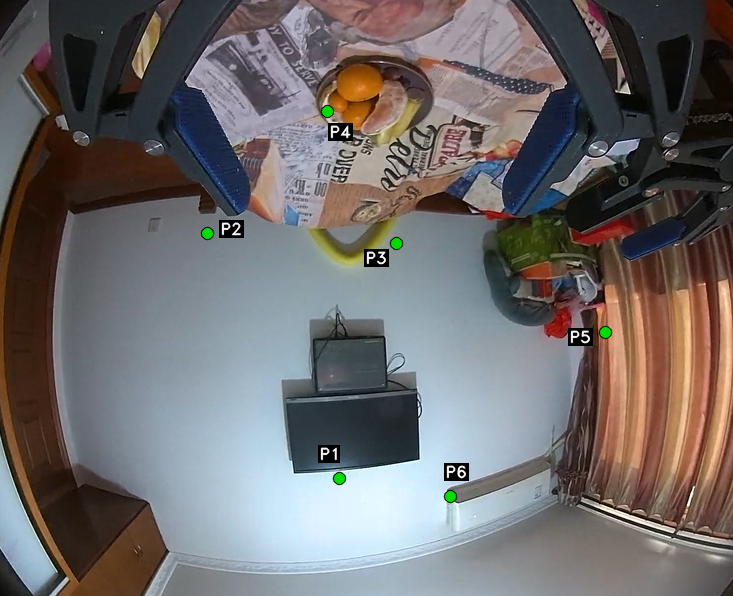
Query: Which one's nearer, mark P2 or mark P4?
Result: mark P4
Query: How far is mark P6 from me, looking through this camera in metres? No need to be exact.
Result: 1.6
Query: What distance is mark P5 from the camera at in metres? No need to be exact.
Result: 1.6
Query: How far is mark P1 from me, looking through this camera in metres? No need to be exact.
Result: 1.5
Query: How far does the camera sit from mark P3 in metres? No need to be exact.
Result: 1.8
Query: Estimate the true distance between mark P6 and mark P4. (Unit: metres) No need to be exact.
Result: 2.0
